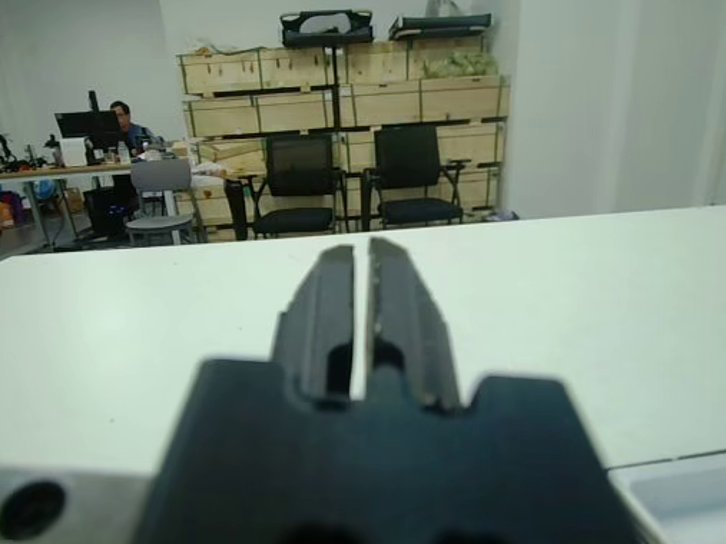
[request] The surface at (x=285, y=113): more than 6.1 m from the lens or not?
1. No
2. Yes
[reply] 1. No
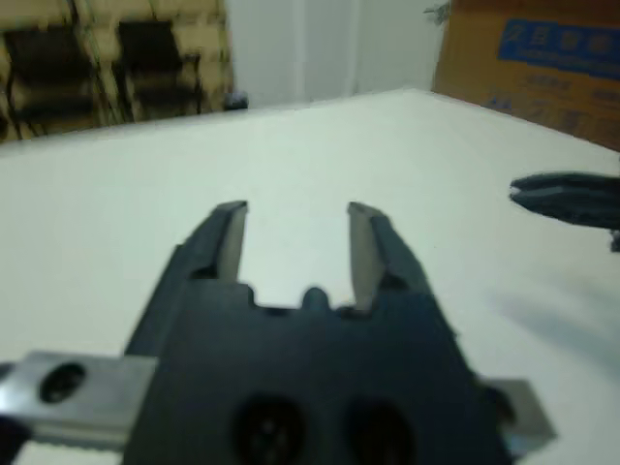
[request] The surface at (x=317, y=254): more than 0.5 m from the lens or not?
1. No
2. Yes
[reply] 1. No
